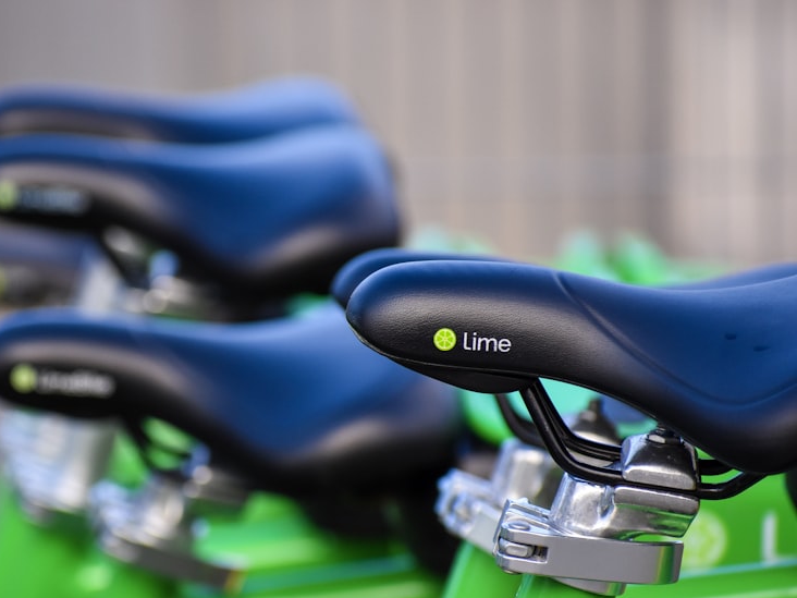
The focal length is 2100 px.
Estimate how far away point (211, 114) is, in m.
1.536
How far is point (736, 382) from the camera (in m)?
0.800
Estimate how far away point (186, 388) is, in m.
1.068
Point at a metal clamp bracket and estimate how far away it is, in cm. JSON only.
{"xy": [580, 553], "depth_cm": 82.6}
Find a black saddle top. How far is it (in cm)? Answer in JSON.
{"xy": [234, 392], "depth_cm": 107.2}
